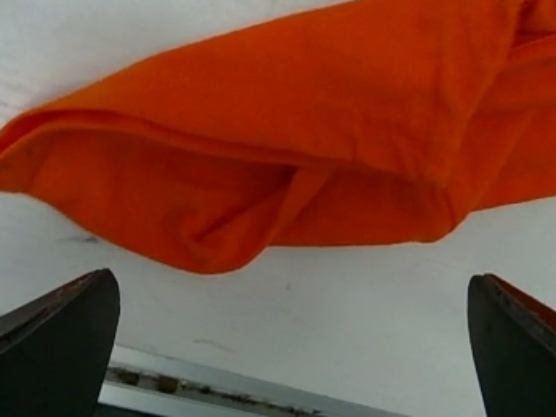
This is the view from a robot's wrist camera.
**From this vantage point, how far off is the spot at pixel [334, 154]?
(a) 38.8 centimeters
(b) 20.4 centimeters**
b

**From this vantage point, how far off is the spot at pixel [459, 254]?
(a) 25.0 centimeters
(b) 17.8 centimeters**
a

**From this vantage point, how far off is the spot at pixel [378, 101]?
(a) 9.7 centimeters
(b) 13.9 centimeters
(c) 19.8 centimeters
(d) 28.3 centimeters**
c

